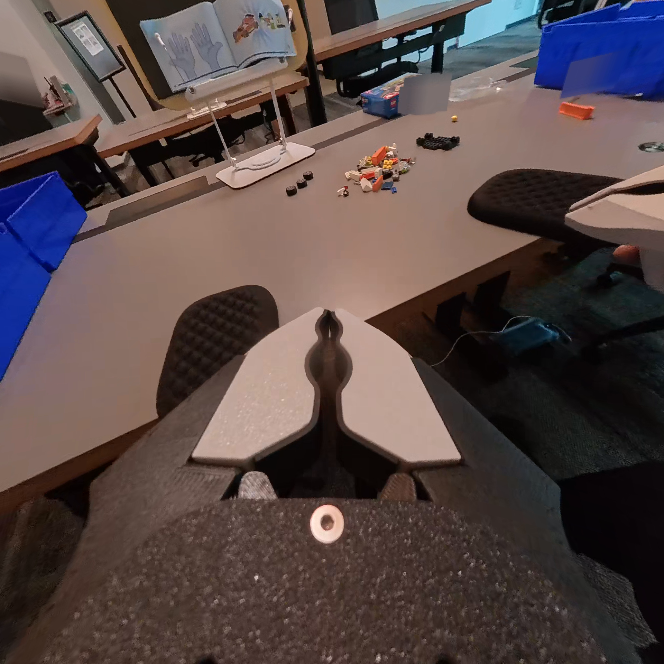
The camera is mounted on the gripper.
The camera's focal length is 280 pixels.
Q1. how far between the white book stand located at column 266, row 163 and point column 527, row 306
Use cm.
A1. Straight line: 109.5 cm.

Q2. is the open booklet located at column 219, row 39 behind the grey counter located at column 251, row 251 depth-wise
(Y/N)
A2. Y

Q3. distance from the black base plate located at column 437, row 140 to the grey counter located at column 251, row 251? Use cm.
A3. Looks like 44.2 cm.

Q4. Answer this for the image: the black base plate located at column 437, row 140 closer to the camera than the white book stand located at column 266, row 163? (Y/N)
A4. Y

